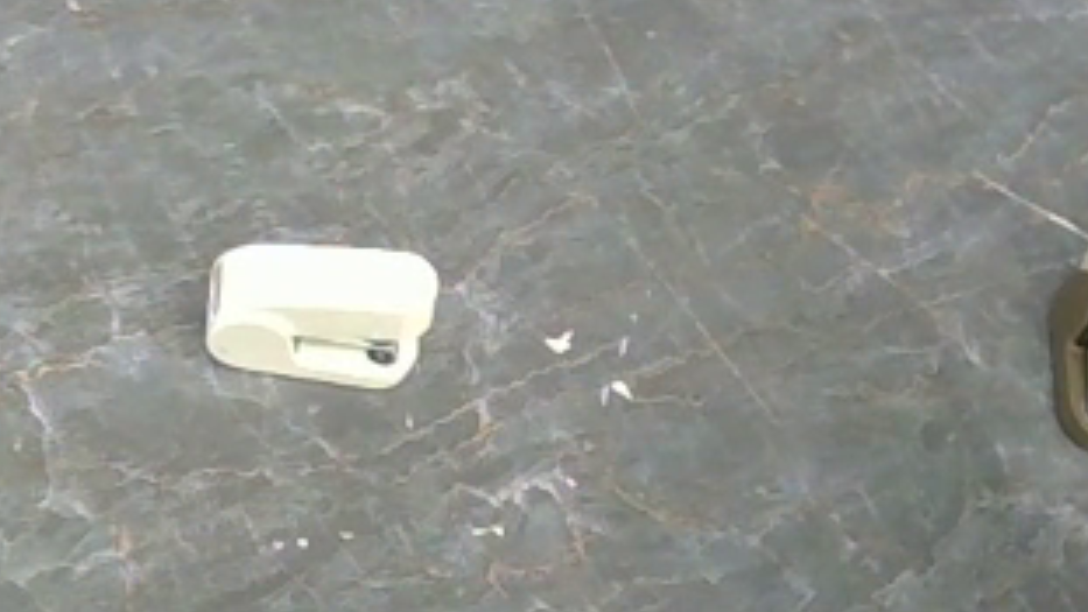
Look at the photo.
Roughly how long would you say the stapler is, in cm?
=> 6.6
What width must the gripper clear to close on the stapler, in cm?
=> 4.2
